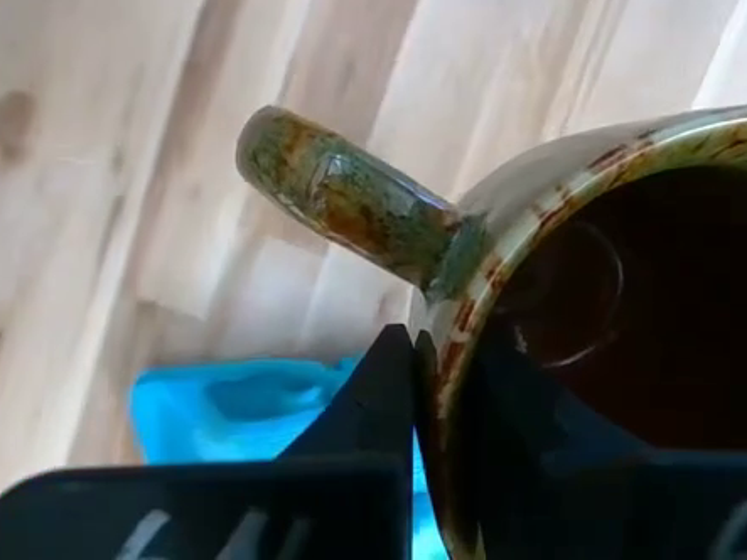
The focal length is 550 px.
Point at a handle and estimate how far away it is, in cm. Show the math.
Pixel: (358, 203)
Endpoints: (333, 240), (381, 160)
Size in the image = √((381 − 333)² + (240 − 160)²) = 93 px
Actual size ≈ 1.9 cm
Depth = focal length × actual size / size in the image = 550 × 1.9 / 93 = 11.2 cm
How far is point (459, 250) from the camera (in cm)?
9.9
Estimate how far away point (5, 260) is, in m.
0.257
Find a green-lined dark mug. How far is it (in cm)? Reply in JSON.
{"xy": [688, 233], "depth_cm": 14.4}
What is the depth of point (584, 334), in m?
0.165
